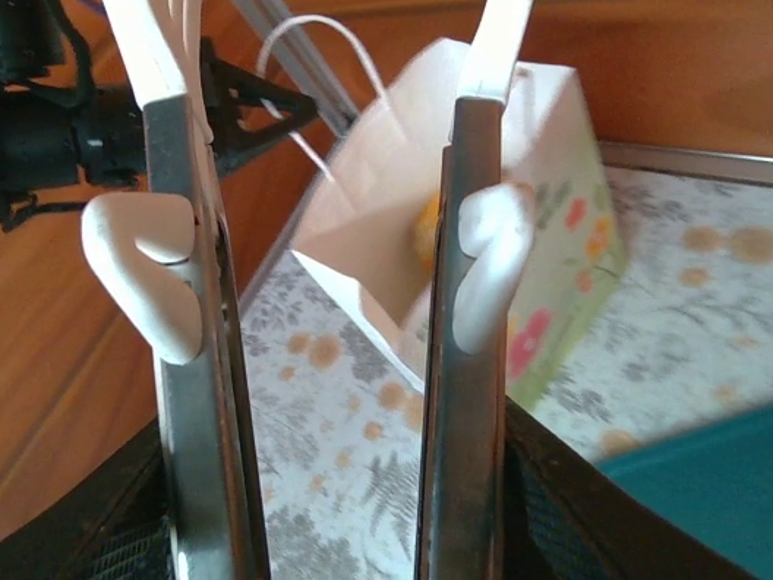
Ignoring sideways offset, the paper bag at (x=355, y=243) is ahead of the fingertips along the tool axis by 31.6cm.
To line up on the teal tray at (x=719, y=481), the camera view shows the gripper should go down.
The horizontal offset in the image from the tool tip to the teal tray at (x=719, y=481) is 28.4cm right.
Aligning the TCP with the paper bag at (x=355, y=243) requires a shift to the right.
The fingertips would draw level with the teal tray at (x=719, y=481) after a forward move of 21.5cm.
